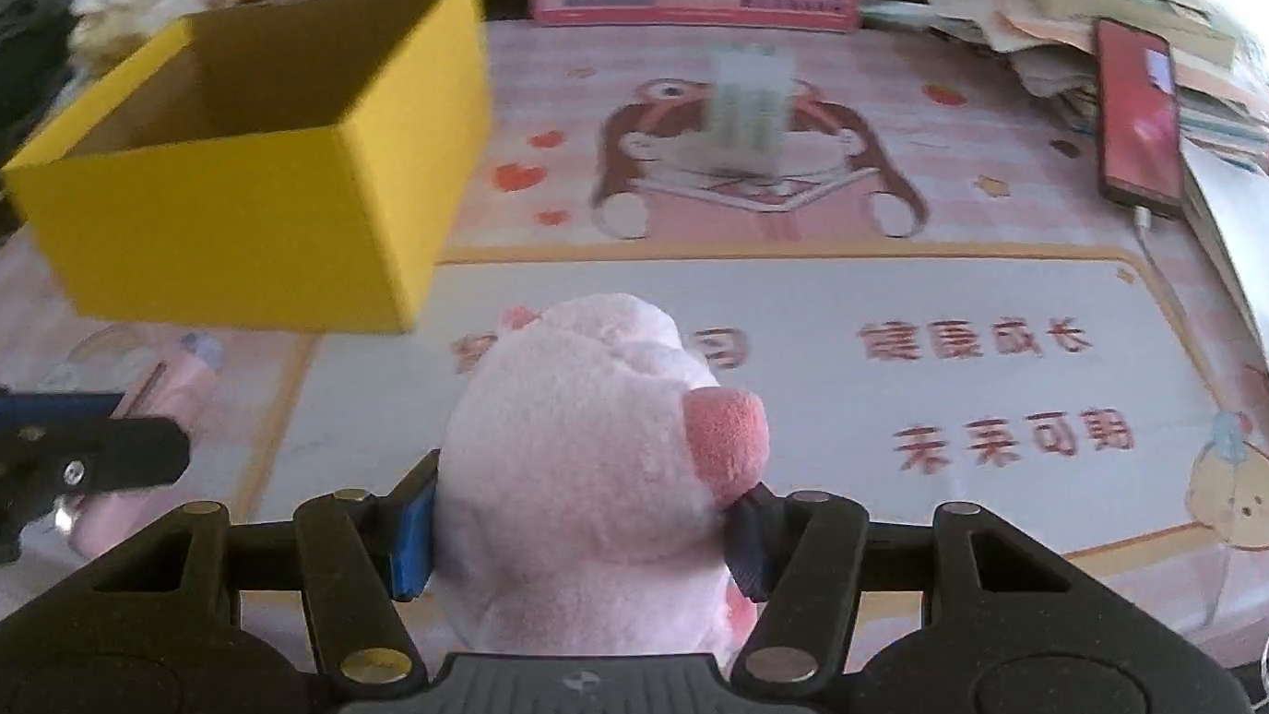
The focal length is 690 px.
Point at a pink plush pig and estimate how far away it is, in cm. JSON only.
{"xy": [601, 472], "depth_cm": 10.4}
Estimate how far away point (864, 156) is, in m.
0.43
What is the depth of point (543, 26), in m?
0.62
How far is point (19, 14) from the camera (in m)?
0.53
